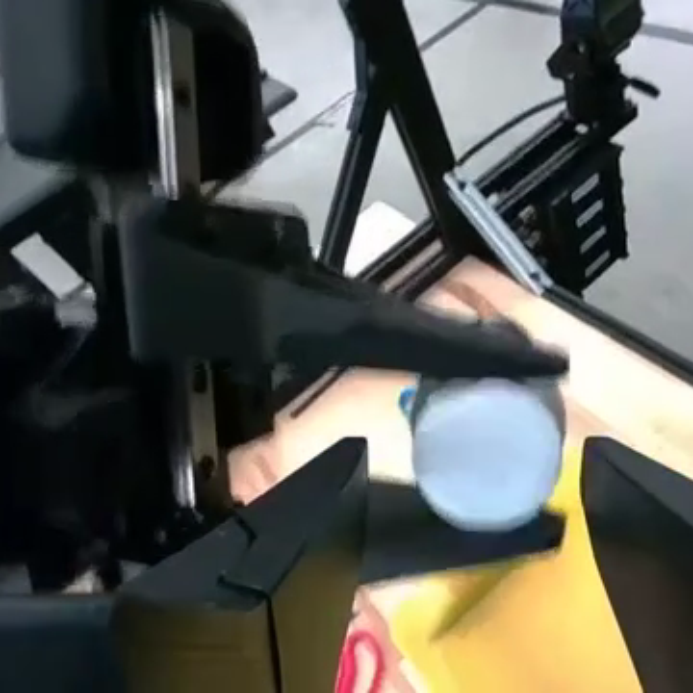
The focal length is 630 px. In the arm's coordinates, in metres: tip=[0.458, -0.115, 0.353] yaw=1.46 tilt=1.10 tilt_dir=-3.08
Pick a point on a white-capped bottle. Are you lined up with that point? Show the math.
White-capped bottle: at (486, 449)
Going straight down, the gripper lands at: (481, 466)
Gap right in the picture ~ 0.001 m
Gap up in the picture ~ 0.003 m
Picture right, in the arm's axes = (cos(yaw), sin(yaw)) = (cos(1.46), sin(1.46)) = (0.111, 0.994)
Picture up, in the arm's axes = (-sin(yaw), cos(yaw)) = (-0.994, 0.111)
Move = gap right * picture right + gap up * picture up = 0.001 * (0.111, 0.994) + 0.003 * (-0.994, 0.111) = (-0.003, 0.001) m
Goal = tip + move = (0.458, -0.115) + (-0.003, 0.001) = (0.455, -0.114) m
Distance to move = sqrt((-0.003)**2 + 0.001**2) = 0.003 m
Lined up (within 0.02 m)? 0.003 < 0.02, so yes
